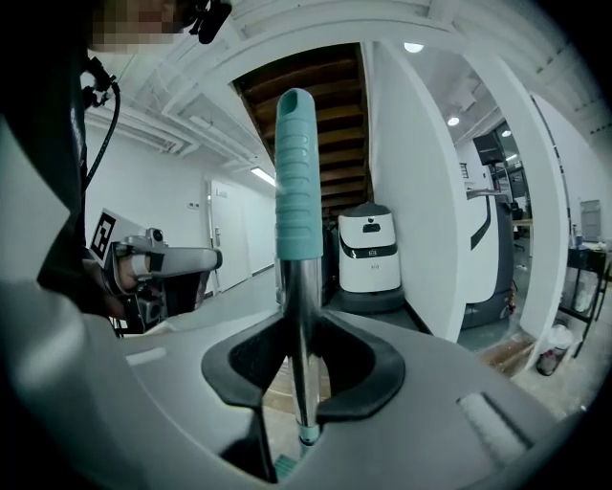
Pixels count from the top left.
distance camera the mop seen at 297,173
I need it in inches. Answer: about 2.9in
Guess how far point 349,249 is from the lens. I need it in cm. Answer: about 132.4cm
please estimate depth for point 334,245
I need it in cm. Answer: about 216.4cm
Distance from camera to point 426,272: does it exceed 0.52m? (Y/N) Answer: Y
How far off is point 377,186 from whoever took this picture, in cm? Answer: about 192.9cm
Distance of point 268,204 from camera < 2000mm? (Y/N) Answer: N
